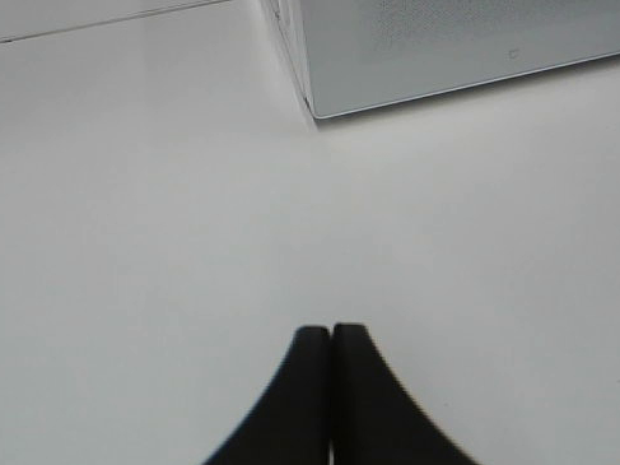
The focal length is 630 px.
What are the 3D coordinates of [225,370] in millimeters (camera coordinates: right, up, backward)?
(-53, -87, -406)

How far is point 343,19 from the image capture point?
0.45 metres

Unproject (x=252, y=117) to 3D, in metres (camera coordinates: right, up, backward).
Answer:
(-0.052, 0.103, -0.564)

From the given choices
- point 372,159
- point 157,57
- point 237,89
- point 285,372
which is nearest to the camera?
point 285,372

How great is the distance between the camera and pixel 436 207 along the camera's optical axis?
0.47 m

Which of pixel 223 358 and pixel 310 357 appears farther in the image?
pixel 223 358

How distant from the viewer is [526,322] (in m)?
0.40

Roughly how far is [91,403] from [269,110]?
290 mm

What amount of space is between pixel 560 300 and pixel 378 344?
12.3 cm

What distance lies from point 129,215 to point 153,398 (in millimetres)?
162

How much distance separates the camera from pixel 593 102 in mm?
526

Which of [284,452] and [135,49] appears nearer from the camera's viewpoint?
[284,452]

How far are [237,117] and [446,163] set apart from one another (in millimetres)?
194

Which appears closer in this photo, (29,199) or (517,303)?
(517,303)

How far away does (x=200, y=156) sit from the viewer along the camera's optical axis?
539 millimetres

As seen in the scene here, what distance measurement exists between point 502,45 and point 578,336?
247 millimetres

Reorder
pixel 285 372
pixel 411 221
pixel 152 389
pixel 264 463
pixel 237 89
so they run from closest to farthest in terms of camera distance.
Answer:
pixel 264 463 → pixel 285 372 → pixel 152 389 → pixel 411 221 → pixel 237 89

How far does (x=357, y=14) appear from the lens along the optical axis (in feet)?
1.47

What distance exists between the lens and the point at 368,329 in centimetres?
41.2

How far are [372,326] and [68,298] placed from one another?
217 mm

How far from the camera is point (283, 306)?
1.415 ft

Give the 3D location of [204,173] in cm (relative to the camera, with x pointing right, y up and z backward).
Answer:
(-8.8, 4.9, -52.4)

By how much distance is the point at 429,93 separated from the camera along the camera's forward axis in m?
0.53
